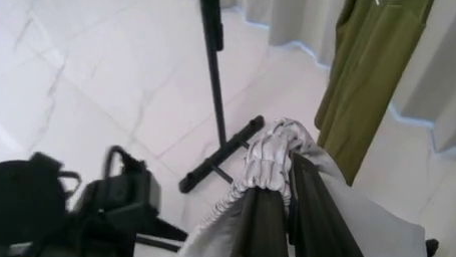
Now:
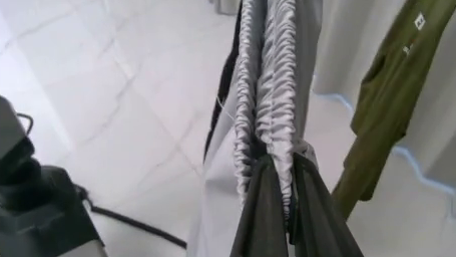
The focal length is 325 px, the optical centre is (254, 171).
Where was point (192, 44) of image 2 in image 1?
[122, 14]
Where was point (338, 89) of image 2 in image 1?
[295, 37]
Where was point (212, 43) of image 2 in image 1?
[145, 8]
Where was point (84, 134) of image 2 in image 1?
[21, 144]
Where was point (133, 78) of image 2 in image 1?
[63, 67]
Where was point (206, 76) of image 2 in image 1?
[147, 49]
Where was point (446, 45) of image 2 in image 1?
out of view
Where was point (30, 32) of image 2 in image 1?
out of view
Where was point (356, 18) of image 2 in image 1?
out of view
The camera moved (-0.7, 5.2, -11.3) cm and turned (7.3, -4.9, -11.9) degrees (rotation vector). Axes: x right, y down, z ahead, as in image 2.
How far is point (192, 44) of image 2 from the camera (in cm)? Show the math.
In image 1: (122, 14)
Lens distortion: small
Without the rotation = (122, 14) rotated by (-7.3, 4.9, 11.9) degrees = (187, 47)
Shift in x = 187 − 192 = -5 px, too small to triangulate
Depth by eye ≈ 183.9 cm
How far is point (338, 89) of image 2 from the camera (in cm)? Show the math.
In image 1: (295, 37)
Lens distortion: small
Without the rotation = (295, 37) rotated by (-7.3, 4.9, 11.9) degrees = (343, 95)
Shift in y = 95 − 89 = 6 px, too small to triangulate
Depth by eye ≈ 159.4 cm
